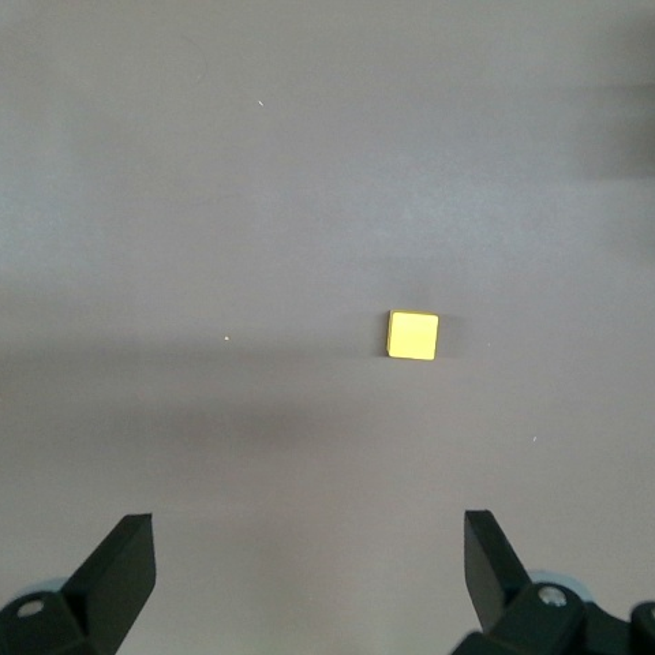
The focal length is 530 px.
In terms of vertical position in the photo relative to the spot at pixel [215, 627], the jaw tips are further up.
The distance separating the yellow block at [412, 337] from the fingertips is 43 centimeters.
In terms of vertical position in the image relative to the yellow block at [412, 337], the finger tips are further down.
